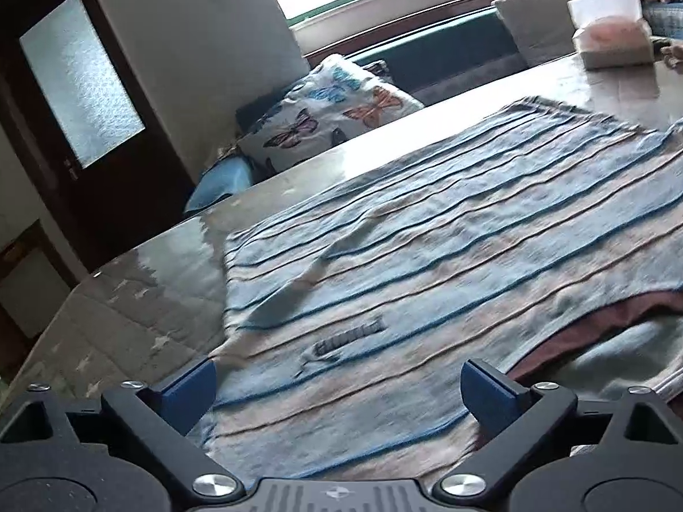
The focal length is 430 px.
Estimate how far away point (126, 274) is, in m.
0.58
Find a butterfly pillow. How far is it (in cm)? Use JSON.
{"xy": [331, 109], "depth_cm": 157.7}
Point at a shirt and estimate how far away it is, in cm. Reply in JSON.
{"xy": [451, 247], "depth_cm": 29.8}
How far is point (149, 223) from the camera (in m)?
2.29
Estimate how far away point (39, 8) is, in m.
1.69
